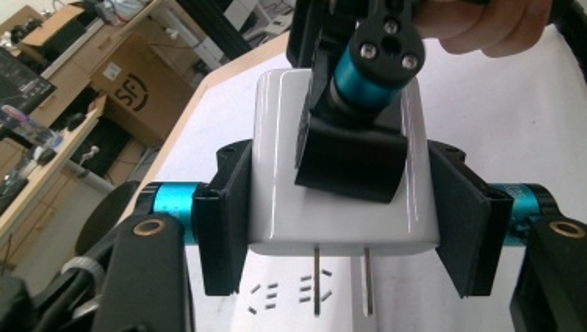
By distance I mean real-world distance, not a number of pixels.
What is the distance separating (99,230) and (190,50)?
80.61 inches

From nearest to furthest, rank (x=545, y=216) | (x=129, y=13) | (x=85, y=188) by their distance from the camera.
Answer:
(x=545, y=216) → (x=85, y=188) → (x=129, y=13)

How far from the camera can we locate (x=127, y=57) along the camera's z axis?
8.191 feet

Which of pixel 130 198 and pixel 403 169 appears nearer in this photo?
pixel 403 169

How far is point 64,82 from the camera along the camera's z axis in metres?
2.306

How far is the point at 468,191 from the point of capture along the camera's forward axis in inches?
2.98

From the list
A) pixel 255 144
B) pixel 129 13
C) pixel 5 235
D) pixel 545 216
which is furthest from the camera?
pixel 129 13

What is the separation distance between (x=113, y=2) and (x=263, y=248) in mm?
2884

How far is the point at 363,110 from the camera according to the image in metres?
0.078

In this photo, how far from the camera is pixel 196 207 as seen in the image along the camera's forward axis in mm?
73

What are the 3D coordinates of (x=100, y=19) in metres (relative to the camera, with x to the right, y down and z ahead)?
(-1.413, -1.077, 2.531)

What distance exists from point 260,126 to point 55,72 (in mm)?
2741

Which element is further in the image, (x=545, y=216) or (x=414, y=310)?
(x=414, y=310)

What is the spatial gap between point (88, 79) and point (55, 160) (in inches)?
51.56

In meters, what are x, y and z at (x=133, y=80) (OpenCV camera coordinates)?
(-1.158, -0.621, 2.505)

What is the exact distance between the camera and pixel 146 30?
2.615 m

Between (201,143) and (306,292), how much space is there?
34.0 cm

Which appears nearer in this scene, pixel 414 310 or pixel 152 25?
pixel 414 310

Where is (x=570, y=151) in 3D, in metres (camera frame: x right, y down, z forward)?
(0.159, -0.009, 0.187)

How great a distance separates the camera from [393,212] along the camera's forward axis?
0.286ft

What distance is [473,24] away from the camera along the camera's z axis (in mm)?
140

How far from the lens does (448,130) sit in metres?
0.247

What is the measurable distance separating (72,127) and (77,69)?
1.080 meters
